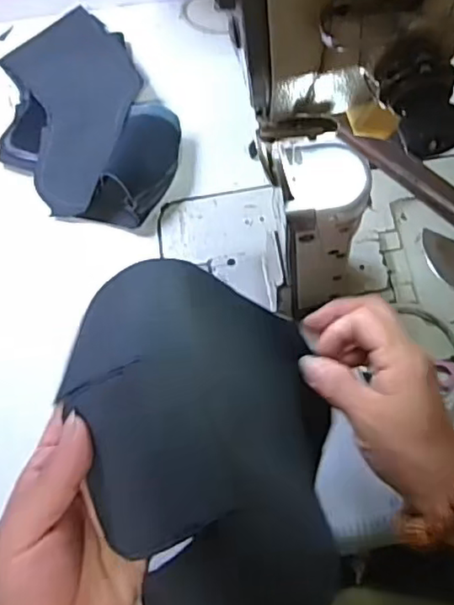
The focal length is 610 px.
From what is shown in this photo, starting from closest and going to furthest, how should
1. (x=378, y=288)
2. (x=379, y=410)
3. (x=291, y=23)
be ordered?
(x=291, y=23) → (x=379, y=410) → (x=378, y=288)

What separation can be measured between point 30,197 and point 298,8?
1.442 feet

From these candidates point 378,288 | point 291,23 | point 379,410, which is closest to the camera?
point 291,23

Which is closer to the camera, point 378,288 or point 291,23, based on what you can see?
point 291,23

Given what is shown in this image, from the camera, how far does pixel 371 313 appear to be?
35.2 cm

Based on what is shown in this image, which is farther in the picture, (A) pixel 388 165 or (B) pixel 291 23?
(A) pixel 388 165

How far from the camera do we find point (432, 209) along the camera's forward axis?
19.91 inches

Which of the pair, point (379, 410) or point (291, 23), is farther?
point (379, 410)

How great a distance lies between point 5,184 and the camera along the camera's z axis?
1.849 ft

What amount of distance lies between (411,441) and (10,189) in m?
0.414

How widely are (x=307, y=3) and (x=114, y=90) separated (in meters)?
0.414

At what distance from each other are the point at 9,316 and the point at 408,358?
1.112 feet

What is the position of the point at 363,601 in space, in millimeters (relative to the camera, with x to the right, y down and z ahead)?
(98, 202, 445)

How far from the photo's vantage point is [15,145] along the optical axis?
55.4cm

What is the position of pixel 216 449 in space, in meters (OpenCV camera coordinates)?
(-0.002, 0.063, 0.288)

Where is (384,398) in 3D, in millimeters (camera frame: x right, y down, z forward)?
(86, 49, 327)

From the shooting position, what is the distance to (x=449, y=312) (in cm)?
47.9

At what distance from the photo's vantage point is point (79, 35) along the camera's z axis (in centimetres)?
55.7

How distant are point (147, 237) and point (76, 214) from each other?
0.063 m

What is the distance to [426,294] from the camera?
48.7 centimetres

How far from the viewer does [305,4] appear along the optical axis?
0.159 metres

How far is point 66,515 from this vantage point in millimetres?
301

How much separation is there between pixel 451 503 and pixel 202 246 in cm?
28.7
